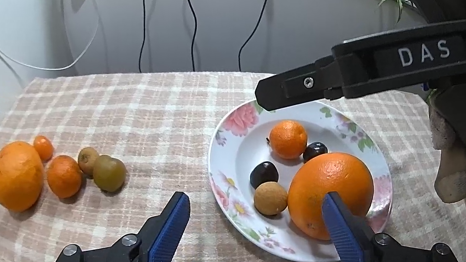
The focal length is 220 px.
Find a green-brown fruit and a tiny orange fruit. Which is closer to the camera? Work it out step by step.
Green-brown fruit: at (110, 172), depth: about 16.2 cm
Tiny orange fruit: at (287, 138), depth: about 20.7 cm
Comparison: 16.2 < 20.7
Closer to the camera: green-brown fruit
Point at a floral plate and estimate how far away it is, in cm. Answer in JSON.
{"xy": [239, 146], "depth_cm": 20.9}
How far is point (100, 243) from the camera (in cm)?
13.5
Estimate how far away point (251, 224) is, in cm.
15.3
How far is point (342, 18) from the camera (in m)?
0.46
